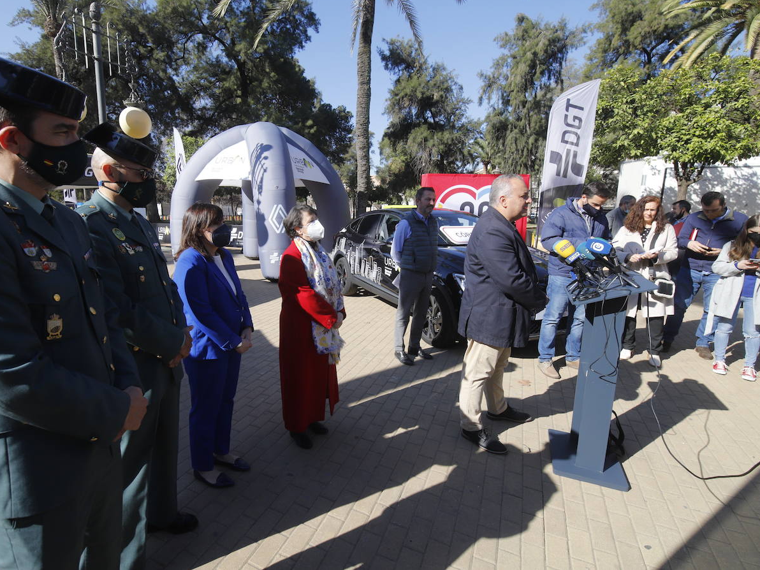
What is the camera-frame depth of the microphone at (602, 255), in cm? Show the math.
Edge pixels: (591, 237), (615, 272)
Real size parallel to the image plane ≈ 27.9 cm
Size in pixels = sqrt((615 - 591)^2 + (272 - 237)^2) = 42 px
Focal length ≈ 430 px
Depth = focal length * real size / size in pixels = 430 * 27.9 / 42 = 285.6 cm
